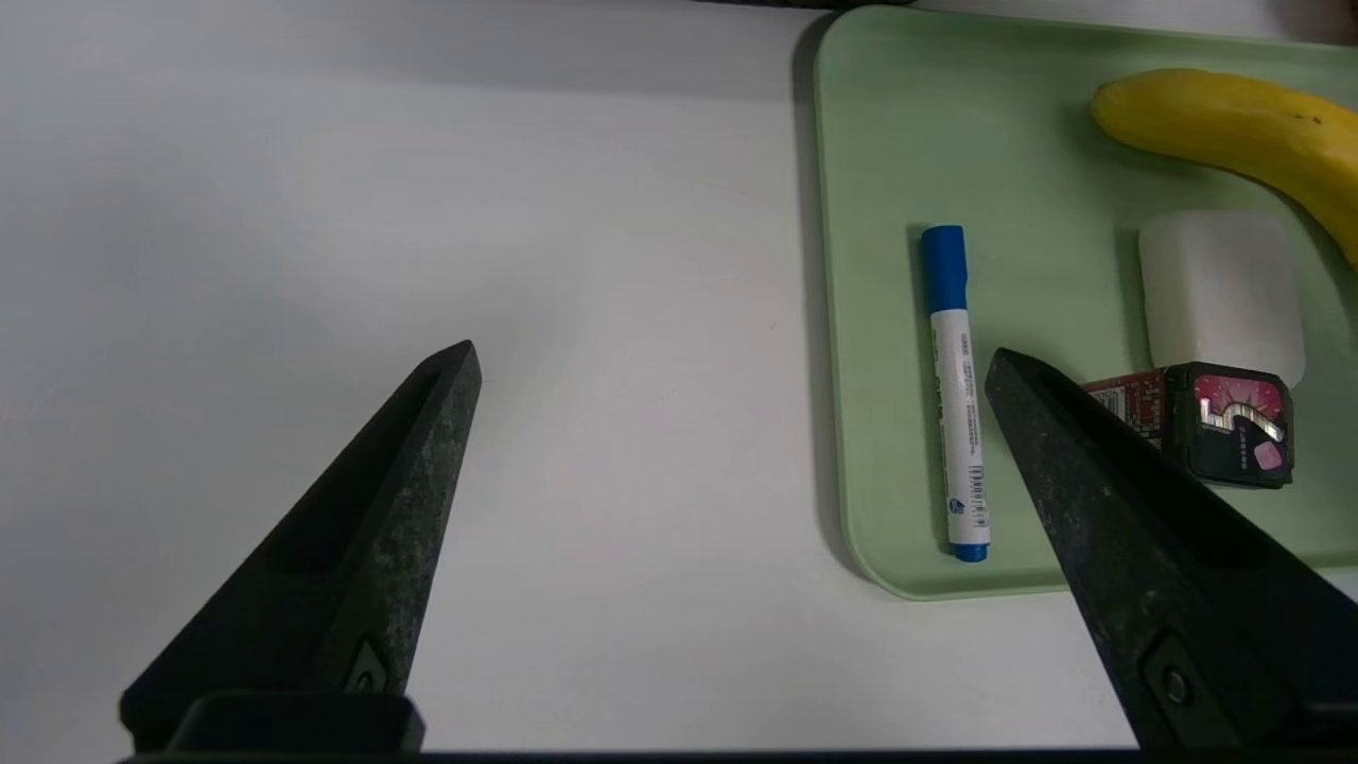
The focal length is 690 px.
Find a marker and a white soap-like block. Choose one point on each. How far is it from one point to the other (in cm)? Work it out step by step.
Marker: pixel (940, 242), depth ≈ 29.9 cm
White soap-like block: pixel (1218, 272), depth ≈ 30.5 cm
Gap in the image plane ≈ 12.9 cm
Depth gap = 30.5 − 29.9 = 0.6 cm
Total distance = √(gap in the image plane² + depth gap²) = √(12.9² + 0.6²) = 12.9 cm
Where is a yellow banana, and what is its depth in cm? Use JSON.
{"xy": [1223, 120], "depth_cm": 31.4}
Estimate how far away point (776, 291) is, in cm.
30.1
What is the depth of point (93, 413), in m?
0.251
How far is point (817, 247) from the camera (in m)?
0.307
